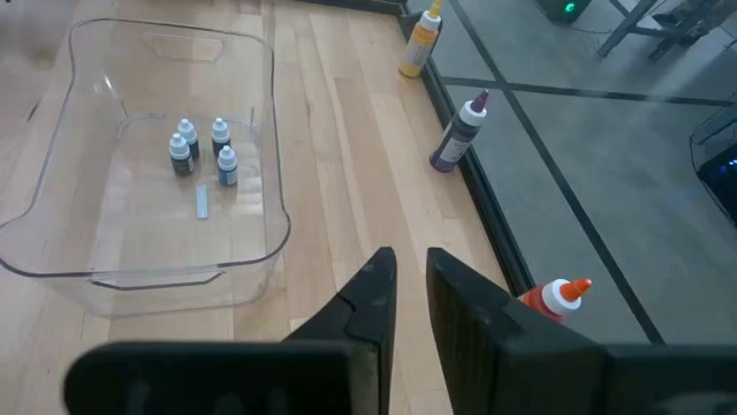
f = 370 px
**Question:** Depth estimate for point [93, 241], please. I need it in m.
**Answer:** ~0.329 metres

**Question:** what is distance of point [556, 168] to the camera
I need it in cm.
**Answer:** ~192.5 centimetres

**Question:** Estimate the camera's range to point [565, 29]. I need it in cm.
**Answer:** ~294.7 centimetres

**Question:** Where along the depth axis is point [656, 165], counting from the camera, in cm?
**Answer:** ~219.7 centimetres

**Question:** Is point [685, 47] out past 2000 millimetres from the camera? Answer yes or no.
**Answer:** yes

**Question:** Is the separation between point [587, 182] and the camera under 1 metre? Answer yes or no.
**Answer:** no

